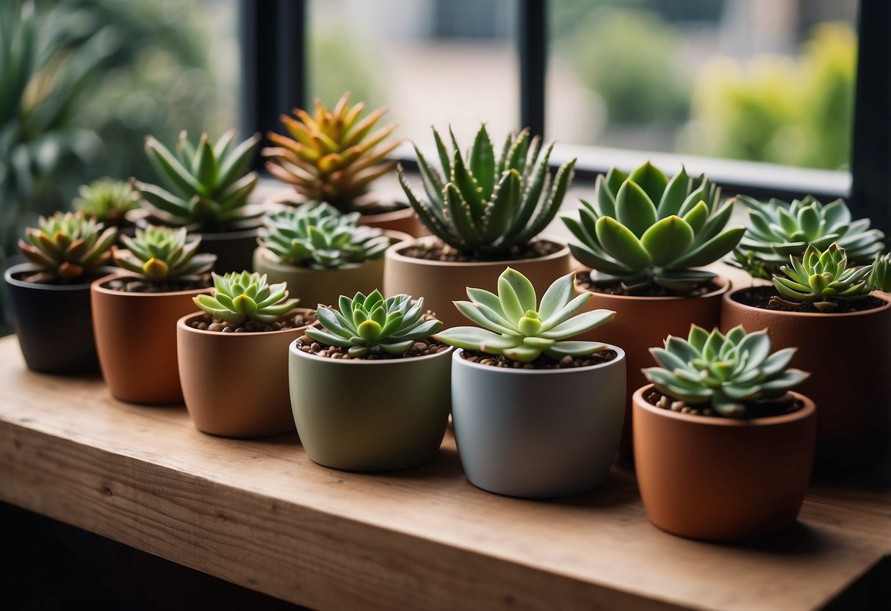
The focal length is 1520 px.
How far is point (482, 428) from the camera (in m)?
0.806
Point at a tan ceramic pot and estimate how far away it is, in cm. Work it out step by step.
Position in the image: (460, 278)
Endpoints: (384, 283), (569, 271)
Size in the image = sqrt((569 - 384)^2 + (283 - 271)^2) = 185 px
True size: about 11.1 cm
Distance from the camera = focal length * true size / size in the image = 1520 * 11.1 / 185 = 91.2 cm
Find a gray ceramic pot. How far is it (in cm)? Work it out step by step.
Position in the image: (538, 426)
Endpoints: (455, 427), (623, 422)
Size in the image = sqrt((623 - 455)^2 + (427 - 422)^2) = 168 px
True size: about 8.8 cm
Distance from the camera = focal length * true size / size in the image = 1520 * 8.8 / 168 = 79.6 cm
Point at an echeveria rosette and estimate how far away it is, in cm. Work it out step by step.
Position in the image: (527, 321)
Endpoints: (435, 335), (614, 315)
Size in the image = sqrt((614 - 435)^2 + (335 - 315)^2) = 180 px
True size: about 9.6 cm
Distance from the camera = focal length * true size / size in the image = 1520 * 9.6 / 180 = 81.1 cm
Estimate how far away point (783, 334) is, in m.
0.818
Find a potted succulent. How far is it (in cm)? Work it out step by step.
Position in the image: (651, 259)
Endpoints: (629, 454), (661, 171)
Size in the image = sqrt((661 - 629)^2 + (454 - 171)^2) = 285 px
True size: about 16.1 cm
Distance from the camera = focal length * true size / size in the image = 1520 * 16.1 / 285 = 85.9 cm
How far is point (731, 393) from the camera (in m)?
0.739
